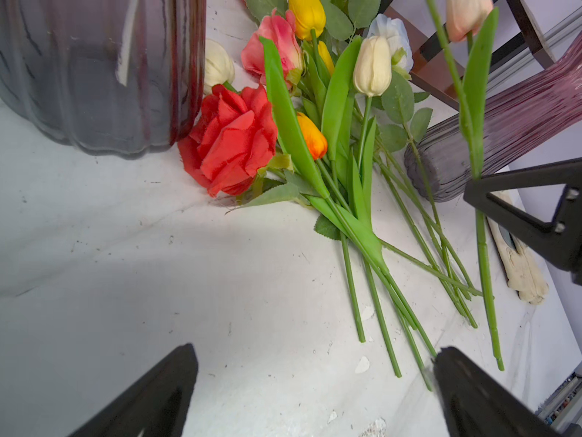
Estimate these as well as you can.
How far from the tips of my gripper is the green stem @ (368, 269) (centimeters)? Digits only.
17
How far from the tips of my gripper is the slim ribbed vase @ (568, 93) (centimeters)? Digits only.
33
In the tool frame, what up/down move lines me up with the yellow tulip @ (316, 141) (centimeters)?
5 up
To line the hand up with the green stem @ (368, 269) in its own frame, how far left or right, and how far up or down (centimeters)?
5 right / 7 down
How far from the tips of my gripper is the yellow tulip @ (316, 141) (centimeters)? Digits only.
17
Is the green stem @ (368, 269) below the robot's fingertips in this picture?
no
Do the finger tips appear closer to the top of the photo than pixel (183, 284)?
no
